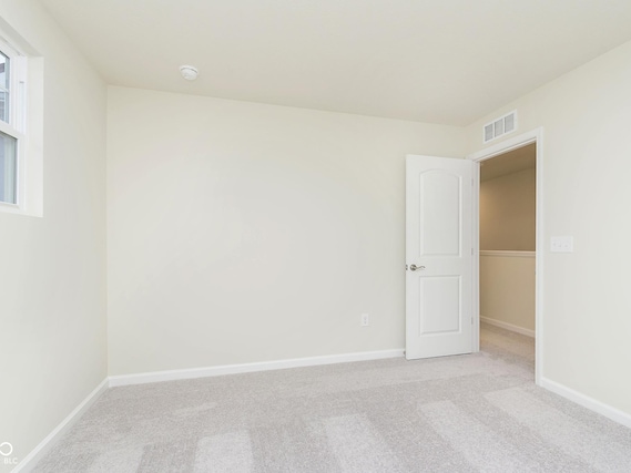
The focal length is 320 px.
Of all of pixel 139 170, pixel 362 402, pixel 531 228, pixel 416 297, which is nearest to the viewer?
pixel 362 402

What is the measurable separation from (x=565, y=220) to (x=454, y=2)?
5.72 ft

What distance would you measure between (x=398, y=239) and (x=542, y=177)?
132cm

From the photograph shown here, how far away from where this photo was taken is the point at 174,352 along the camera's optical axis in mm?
2709

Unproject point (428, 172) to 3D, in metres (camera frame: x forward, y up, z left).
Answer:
(3.18, 0.65, -1.15)

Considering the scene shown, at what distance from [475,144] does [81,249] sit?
3629 millimetres

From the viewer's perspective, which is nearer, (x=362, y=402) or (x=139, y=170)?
(x=362, y=402)

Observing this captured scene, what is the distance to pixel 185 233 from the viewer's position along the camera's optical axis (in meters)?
2.74

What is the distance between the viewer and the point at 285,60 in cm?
223

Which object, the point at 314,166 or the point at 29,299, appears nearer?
the point at 29,299

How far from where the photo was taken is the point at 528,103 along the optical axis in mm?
2655

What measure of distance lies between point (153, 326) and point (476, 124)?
366 cm

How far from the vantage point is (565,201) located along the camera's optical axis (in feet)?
7.71

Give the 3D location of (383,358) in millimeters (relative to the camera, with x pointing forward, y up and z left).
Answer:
(3155, -1224, -682)

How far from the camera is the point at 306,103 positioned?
2.90 meters

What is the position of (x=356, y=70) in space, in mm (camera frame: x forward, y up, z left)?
(2352, 1242, -309)

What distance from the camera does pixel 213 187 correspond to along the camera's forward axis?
9.18ft

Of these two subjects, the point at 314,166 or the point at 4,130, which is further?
the point at 314,166

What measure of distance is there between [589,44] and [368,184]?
1.85 metres

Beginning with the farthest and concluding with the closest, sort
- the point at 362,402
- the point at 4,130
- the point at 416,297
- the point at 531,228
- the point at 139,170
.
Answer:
the point at 531,228 → the point at 416,297 → the point at 139,170 → the point at 362,402 → the point at 4,130

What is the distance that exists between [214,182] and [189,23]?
121 centimetres

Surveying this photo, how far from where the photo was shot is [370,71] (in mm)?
2365

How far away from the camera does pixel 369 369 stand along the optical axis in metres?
2.88
